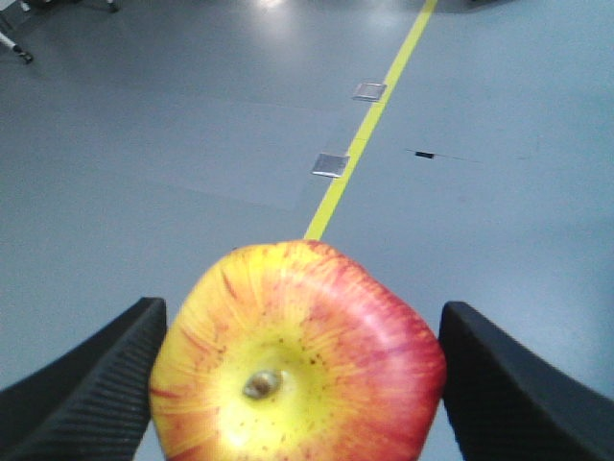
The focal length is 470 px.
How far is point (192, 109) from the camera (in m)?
2.18
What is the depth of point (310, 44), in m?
2.35
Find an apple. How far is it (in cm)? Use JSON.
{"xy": [293, 359], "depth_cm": 11.2}
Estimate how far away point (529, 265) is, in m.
1.33
